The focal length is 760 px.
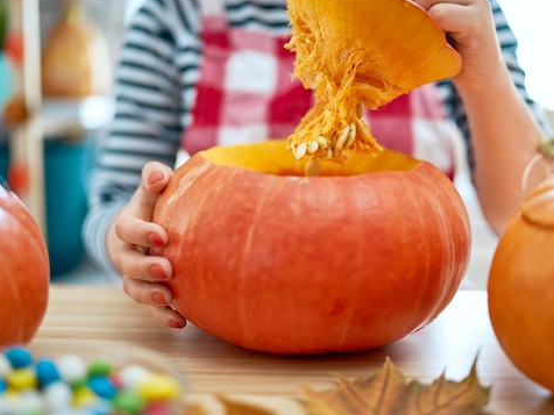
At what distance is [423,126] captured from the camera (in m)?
1.06

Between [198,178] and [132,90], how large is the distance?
0.61 meters

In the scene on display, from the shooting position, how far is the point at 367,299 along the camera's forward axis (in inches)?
21.0

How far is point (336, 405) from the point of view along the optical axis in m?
0.47

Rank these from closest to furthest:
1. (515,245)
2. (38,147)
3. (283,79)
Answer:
(515,245), (283,79), (38,147)

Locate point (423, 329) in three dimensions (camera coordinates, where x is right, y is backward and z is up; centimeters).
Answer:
(13, -65, -10)

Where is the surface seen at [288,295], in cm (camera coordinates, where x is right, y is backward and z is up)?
(1, -53, -6)

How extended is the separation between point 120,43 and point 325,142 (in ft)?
6.95

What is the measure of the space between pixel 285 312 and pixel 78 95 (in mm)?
1820

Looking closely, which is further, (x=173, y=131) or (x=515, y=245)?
(x=173, y=131)

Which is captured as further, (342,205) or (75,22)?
(75,22)

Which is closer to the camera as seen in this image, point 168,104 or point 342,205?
point 342,205

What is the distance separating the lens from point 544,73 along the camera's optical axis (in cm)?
195

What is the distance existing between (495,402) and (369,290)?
11cm

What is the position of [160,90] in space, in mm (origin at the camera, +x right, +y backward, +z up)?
(-180, -1170, 181)

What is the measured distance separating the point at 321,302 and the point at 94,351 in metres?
0.16

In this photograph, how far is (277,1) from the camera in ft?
3.74

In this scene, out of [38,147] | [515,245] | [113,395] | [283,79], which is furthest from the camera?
[38,147]

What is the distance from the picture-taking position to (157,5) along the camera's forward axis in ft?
3.81

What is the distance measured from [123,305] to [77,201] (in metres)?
1.59

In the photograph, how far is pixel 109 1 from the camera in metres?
2.52

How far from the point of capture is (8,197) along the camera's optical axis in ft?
1.74

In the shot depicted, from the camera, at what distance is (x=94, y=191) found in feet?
3.86
